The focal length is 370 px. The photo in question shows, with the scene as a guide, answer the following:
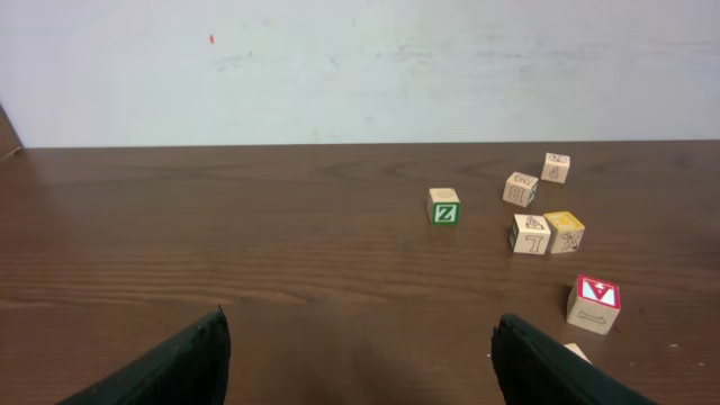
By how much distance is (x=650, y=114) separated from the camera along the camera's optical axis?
1.934 feet

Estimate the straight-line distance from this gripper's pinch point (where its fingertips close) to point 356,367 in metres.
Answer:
0.191

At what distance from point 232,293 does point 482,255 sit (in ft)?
0.797

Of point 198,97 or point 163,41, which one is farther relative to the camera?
point 198,97

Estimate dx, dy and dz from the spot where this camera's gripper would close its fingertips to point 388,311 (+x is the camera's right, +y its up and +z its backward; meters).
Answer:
(0.023, -0.058, -0.214)

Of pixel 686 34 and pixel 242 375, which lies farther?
pixel 686 34

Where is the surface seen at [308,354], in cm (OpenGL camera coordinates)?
(-4.1, -11.4, -27.4)

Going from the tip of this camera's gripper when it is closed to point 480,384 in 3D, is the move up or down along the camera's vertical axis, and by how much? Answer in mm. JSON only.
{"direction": "down", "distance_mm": 93}

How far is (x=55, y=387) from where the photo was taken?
0.251m

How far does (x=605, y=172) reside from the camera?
520 millimetres

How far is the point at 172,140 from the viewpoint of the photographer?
1.971 ft

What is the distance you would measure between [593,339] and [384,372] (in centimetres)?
16.9

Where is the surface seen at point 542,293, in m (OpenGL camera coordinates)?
(0.162, -0.081, -0.326)

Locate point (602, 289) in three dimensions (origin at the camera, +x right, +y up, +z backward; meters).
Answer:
(0.190, -0.069, -0.288)

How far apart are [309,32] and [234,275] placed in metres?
0.360

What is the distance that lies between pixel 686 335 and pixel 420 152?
15.04 inches

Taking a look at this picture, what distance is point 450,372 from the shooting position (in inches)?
10.30

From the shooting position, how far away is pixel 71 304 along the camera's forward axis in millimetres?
315

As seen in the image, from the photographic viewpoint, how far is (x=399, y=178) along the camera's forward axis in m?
0.506

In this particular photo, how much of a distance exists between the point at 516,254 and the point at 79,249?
1.486 feet

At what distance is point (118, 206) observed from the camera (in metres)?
0.450

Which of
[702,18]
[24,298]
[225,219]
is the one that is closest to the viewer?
[24,298]

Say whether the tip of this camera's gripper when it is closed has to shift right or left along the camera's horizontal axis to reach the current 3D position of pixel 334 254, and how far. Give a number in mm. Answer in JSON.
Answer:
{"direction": "left", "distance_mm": 28}

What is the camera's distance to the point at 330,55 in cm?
53.7

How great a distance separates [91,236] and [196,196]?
11.9cm

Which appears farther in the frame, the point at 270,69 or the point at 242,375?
the point at 270,69

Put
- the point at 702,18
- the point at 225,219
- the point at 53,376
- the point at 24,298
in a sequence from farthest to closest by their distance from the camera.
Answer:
1. the point at 702,18
2. the point at 225,219
3. the point at 24,298
4. the point at 53,376
